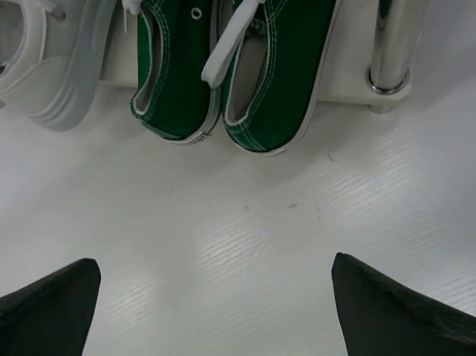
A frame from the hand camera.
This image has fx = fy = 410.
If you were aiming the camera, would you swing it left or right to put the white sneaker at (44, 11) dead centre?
left

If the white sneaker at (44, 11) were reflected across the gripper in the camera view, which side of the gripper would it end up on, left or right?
right

